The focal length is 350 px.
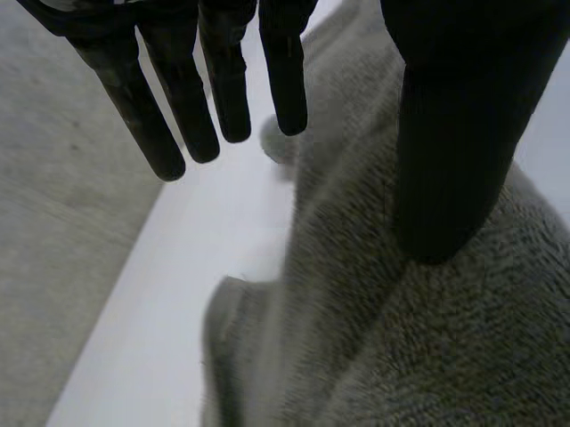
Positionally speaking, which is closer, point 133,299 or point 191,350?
point 191,350

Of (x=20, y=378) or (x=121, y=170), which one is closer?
(x=20, y=378)

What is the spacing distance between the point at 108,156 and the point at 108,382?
13.96 inches

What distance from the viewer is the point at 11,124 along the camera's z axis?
50.3cm

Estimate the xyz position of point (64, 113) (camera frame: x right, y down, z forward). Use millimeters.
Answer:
(-351, -164, 550)

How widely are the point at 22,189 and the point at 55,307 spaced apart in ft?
0.58

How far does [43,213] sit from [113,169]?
0.411ft

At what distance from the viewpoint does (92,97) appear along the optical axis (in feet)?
1.91

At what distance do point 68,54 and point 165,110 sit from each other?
0.17 metres

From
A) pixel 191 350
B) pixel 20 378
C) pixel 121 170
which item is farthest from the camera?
pixel 121 170

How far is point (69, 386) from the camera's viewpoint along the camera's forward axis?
0.48 meters

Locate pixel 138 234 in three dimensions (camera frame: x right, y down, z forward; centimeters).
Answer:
(-25.1, 3.1, 59.3)

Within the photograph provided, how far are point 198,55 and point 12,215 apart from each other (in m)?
0.46

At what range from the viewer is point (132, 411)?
0.35 meters

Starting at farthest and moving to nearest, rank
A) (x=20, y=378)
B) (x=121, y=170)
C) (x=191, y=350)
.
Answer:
(x=121, y=170)
(x=20, y=378)
(x=191, y=350)

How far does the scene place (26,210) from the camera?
0.50 m

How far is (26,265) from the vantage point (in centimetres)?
48.7

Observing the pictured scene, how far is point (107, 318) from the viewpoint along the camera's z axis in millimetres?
511

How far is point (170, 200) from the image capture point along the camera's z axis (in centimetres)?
57.6

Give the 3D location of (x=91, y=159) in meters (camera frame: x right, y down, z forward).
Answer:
(-0.317, -0.093, 0.565)

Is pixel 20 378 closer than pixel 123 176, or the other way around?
pixel 20 378

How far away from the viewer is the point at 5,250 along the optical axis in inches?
18.71

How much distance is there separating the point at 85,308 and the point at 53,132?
0.28 m
